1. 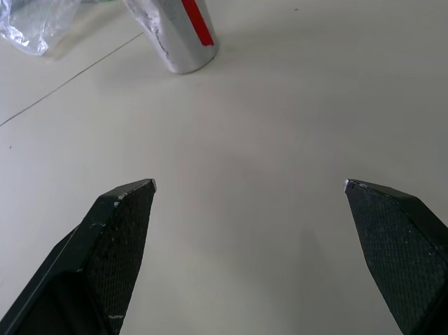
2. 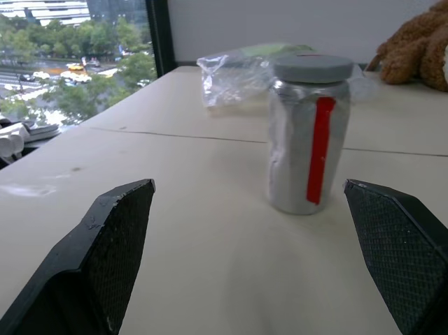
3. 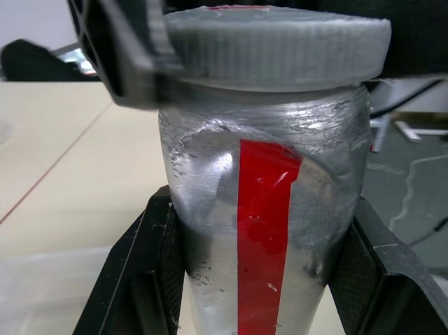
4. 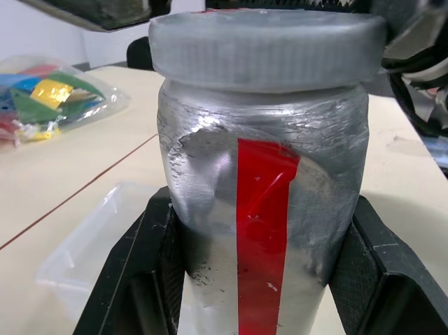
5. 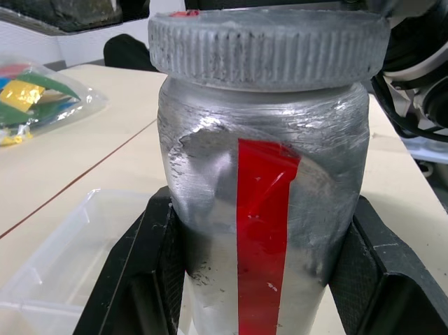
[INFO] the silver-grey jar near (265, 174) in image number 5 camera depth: 0.057 m.
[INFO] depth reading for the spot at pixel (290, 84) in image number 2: 0.172 m.
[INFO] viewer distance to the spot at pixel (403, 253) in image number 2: 0.068 m.
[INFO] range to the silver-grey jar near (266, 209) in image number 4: 0.059 m.
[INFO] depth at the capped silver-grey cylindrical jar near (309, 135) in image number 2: 0.175 m.
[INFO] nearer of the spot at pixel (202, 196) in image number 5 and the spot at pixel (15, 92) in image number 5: The spot at pixel (202, 196) in image number 5.
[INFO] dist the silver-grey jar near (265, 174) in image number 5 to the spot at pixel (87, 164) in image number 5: 0.315 m.
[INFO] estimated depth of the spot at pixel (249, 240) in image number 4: 0.062 m.
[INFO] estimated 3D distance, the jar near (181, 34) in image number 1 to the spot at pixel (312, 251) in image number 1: 0.179 m.
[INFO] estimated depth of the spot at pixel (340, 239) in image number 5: 0.068 m.
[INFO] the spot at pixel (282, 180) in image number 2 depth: 0.199 m.
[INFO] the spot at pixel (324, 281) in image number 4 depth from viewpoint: 0.075 m.
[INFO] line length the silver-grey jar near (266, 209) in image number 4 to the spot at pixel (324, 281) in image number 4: 0.033 m.
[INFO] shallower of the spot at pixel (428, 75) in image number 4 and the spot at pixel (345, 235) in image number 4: The spot at pixel (345, 235) in image number 4.
